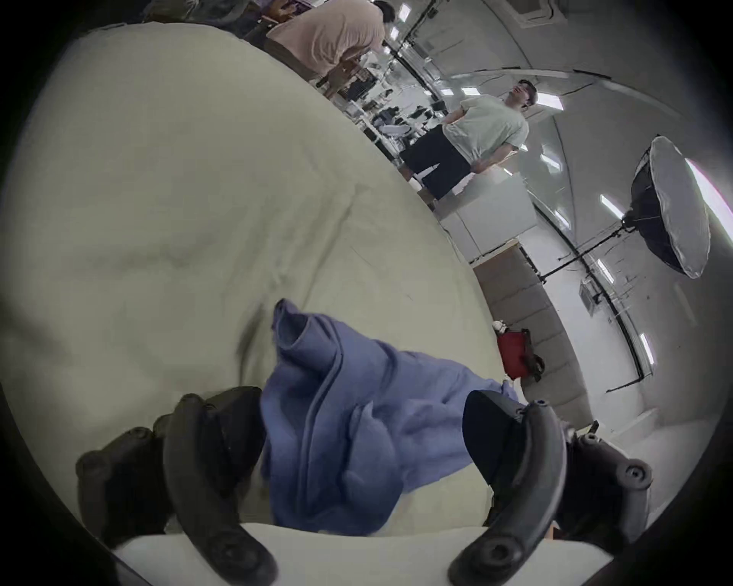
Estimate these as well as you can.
Query: camera to the spot at pixel (443, 245) longer than camera to the spot at pixel (344, 135)?
Result: Yes
Query: depth from camera for the spot at pixel (527, 196)
(Unit: inches)
Result: 100
Query: The spot at pixel (443, 245) from the spot at pixel (312, 185), distance? (Unit: inches)
Result: 25
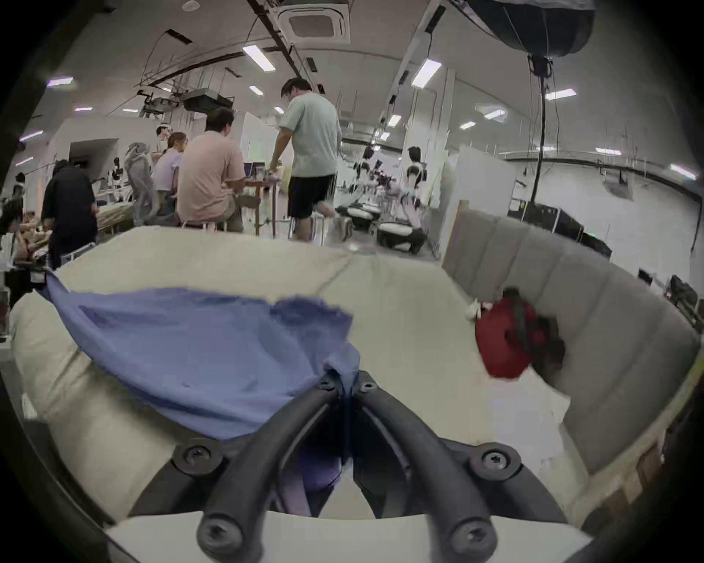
Query: camera to the spot at pixel (191, 231) longer than camera to the spot at pixel (499, 284)?
Result: Yes
Query: depth from camera for the spot at pixel (465, 191)
(Unit: inches)
Result: 99
Query: The spot at pixel (191, 231) from the spot at pixel (195, 376), distance? (Unit: inches)
Result: 40
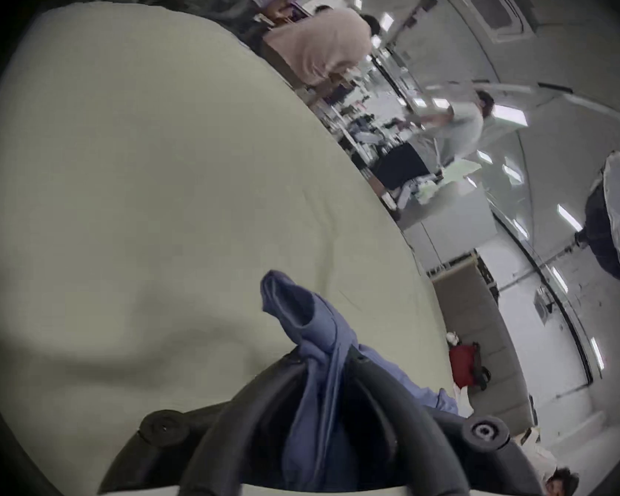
Query: camera to the spot at pixel (181, 158) longer than camera to the spot at pixel (310, 209)?
Result: No
Query: depth from camera for the spot at pixel (254, 304)
(Unit: inches)
Result: 6
Query: The spot at pixel (168, 181) from the spot at pixel (254, 304), distance? (Unit: inches)
Result: 5
